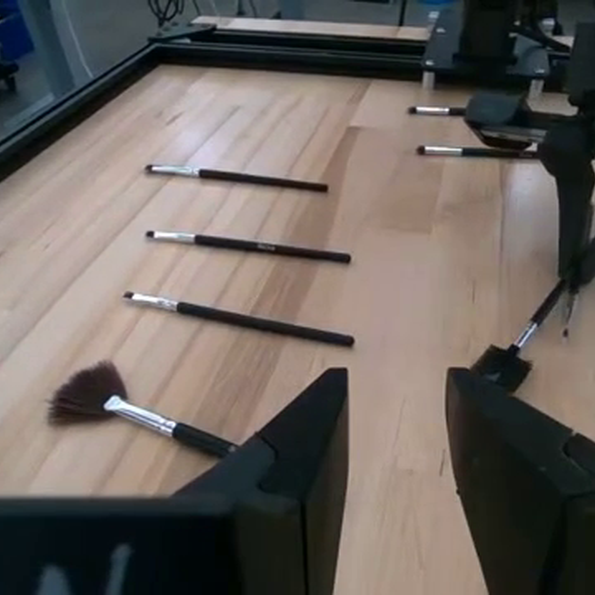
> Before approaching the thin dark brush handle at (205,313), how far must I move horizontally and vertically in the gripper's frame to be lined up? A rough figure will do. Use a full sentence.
The in-plane displacement from the gripper axis to the thin dark brush handle at (205,313) amounts to 9 centimeters to the left and 5 centimeters down.
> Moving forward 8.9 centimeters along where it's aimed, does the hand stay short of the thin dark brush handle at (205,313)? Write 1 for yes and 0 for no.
1
